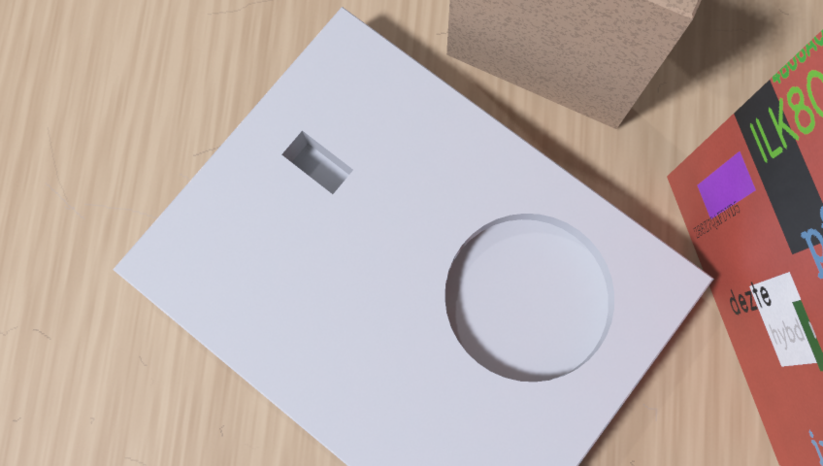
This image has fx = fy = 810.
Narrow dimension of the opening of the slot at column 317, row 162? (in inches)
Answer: 0.4 in.
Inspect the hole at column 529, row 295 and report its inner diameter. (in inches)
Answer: 2.0 in.
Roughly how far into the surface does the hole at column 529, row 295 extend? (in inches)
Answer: 0.3 in.
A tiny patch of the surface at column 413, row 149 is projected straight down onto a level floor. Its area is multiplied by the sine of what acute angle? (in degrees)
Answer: 90 degrees.
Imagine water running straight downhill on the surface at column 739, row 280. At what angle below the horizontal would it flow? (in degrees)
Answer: 90 degrees.
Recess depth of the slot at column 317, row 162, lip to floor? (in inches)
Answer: 0.5 in.
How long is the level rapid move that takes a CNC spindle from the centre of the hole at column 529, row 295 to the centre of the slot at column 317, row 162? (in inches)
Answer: 3.0 in.
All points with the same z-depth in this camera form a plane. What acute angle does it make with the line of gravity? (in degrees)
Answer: 78 degrees.
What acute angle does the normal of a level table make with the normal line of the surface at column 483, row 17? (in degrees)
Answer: 90 degrees.
